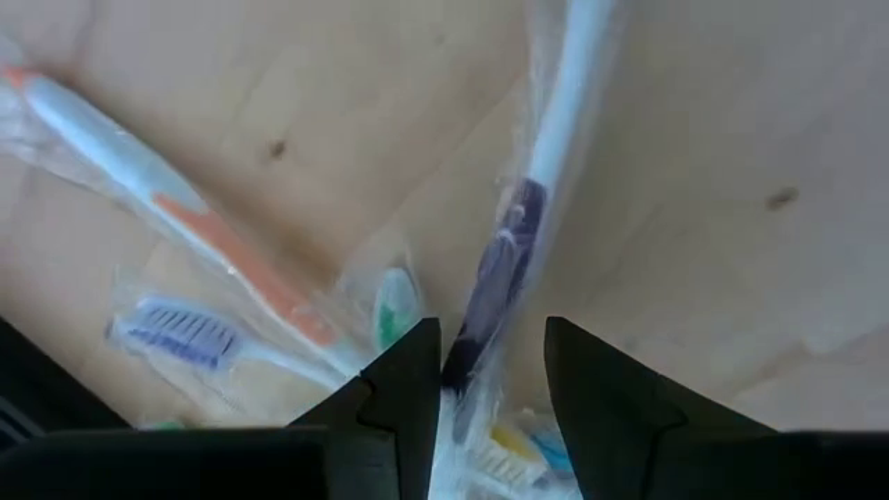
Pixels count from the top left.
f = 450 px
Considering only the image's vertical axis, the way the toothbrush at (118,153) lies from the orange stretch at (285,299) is up.
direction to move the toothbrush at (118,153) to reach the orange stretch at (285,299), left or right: right
